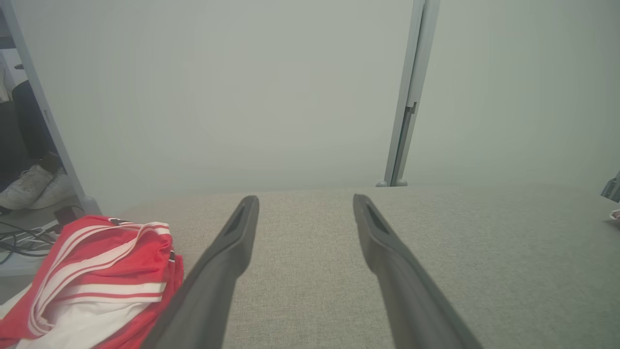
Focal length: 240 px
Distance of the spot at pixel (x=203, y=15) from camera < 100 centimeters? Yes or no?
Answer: Yes.
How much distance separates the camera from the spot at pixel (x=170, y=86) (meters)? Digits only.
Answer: 0.613
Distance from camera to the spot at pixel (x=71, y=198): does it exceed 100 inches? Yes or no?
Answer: No.
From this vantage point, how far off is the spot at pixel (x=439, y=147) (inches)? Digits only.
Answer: 31.3
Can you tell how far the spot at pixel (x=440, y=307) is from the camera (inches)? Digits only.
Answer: 2.3
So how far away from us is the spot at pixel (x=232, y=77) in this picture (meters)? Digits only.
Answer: 0.624
